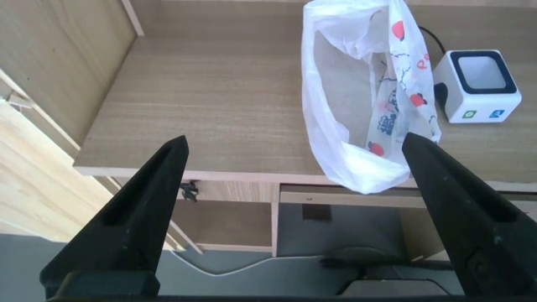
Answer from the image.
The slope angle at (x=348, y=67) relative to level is 4°.
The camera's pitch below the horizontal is 56°.
